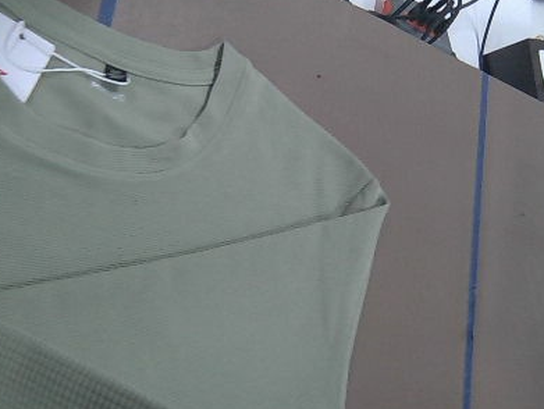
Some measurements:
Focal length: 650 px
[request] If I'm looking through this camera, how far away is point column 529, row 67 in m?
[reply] 0.804 meters, roughly.
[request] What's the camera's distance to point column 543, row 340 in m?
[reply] Maybe 0.683 meters.
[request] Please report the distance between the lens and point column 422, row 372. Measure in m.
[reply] Estimated at 0.571 meters.
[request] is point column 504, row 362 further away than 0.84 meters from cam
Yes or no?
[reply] no
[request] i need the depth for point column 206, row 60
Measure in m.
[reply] It's about 0.477 meters away.
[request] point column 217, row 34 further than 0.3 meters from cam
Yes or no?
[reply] yes
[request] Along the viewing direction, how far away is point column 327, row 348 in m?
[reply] Estimated at 0.504 meters.
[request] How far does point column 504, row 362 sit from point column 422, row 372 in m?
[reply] About 0.120 meters.
